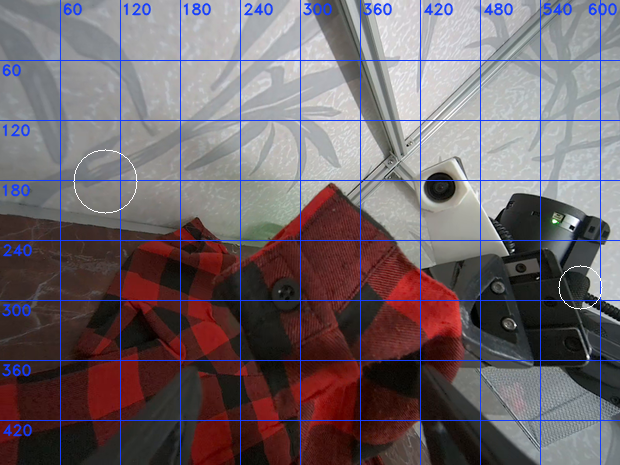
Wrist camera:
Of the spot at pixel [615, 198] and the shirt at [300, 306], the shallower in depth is the shirt at [300, 306].
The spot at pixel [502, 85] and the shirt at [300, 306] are 82 cm apart.
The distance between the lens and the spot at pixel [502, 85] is 65 cm.
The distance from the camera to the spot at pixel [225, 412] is 27 cm.
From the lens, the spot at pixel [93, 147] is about 29 cm away.
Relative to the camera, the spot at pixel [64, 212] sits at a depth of 30 cm.
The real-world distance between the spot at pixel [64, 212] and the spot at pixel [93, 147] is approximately 8 cm.
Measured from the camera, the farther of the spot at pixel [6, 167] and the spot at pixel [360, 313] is the spot at pixel [6, 167].
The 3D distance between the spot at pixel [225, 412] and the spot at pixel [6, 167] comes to 31 cm.
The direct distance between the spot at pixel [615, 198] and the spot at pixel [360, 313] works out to 76 cm.
